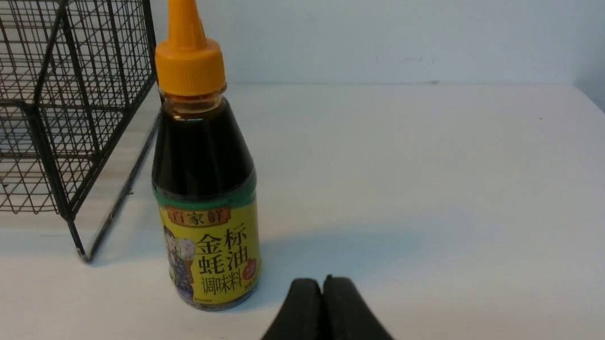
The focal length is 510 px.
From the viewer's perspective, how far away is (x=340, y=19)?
559 millimetres

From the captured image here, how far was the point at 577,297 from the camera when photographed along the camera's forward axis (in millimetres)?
333

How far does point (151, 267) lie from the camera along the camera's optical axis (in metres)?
0.356

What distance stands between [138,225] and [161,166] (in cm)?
14.3

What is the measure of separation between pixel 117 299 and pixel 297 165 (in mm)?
197

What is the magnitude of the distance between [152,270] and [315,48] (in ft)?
1.073

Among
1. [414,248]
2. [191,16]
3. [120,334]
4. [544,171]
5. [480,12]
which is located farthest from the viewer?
[480,12]

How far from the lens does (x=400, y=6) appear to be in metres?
0.551

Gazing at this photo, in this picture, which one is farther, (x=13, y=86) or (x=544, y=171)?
(x=13, y=86)

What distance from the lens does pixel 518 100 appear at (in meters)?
0.570

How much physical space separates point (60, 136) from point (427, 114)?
1.176 ft

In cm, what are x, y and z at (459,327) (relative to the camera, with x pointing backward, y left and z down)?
(-31.3, -9.7, 9.7)

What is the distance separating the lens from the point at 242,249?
0.302 m

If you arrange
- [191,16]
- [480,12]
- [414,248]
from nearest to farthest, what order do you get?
[191,16]
[414,248]
[480,12]

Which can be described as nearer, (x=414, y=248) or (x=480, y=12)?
(x=414, y=248)

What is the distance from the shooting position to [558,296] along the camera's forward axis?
33.4cm

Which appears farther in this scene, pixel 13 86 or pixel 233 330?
pixel 13 86

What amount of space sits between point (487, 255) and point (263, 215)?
0.557 feet

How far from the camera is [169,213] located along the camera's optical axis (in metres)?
0.280

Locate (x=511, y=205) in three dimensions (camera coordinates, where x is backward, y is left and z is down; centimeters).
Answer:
(-41.6, -17.0, 2.9)

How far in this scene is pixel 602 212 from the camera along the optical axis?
410mm

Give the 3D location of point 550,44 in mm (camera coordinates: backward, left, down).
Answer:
(-579, -278, -140)

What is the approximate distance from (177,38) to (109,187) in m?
0.230
